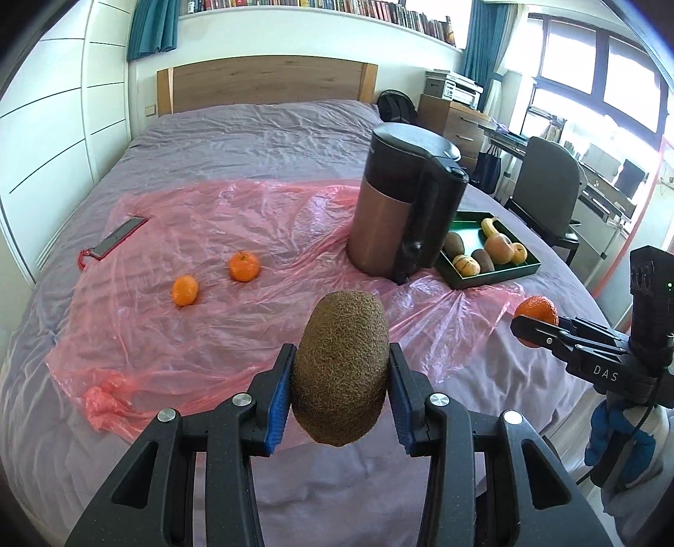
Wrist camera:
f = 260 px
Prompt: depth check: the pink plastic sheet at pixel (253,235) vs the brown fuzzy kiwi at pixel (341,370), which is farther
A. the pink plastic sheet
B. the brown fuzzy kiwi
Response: A.

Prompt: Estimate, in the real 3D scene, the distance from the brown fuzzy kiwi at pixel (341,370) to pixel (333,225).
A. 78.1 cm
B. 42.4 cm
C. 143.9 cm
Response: B.

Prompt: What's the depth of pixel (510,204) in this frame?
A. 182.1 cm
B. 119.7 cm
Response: B.

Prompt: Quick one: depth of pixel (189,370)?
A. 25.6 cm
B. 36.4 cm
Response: A.

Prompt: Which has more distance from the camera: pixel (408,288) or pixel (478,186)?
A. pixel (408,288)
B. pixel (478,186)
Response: B.

